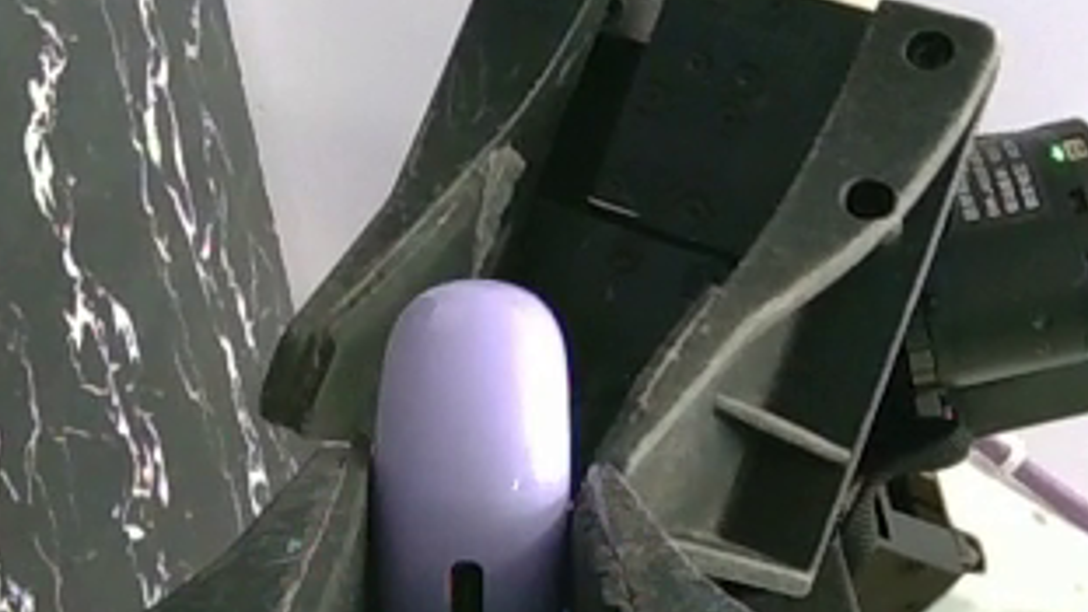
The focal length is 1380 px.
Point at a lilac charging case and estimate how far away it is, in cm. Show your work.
Location: (477, 386)
Edge pixels: (372, 500), (567, 509)
Span in the image = √((567 - 372)² + (509 - 500)²) = 195 px
True span ≈ 1.9 cm
Distance = focal length × true span / span in the image = 1380 × 1.9 / 195 = 13.4 cm
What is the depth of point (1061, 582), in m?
0.384
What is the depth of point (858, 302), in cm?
22.9
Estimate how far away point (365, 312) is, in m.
0.185
